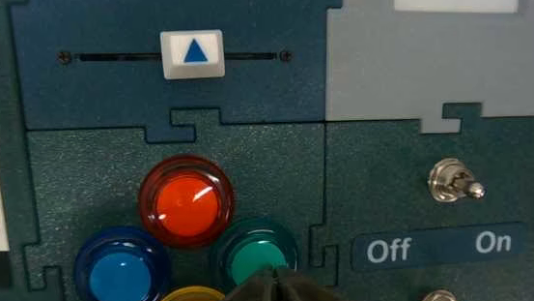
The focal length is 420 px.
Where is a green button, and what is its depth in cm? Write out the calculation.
Location: (258, 255)
Edge pixels: (230, 268), (279, 249)
Size in the image = √((279 − 230)² + (268 − 249)²) = 53 px
Physical size ≈ 1.8 cm
Distance = focal length × physical size / size in the image = 420 × 1.8 / 53 = 14.3 cm
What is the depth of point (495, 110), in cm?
15.6
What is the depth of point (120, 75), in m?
0.131
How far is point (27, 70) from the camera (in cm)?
12.6
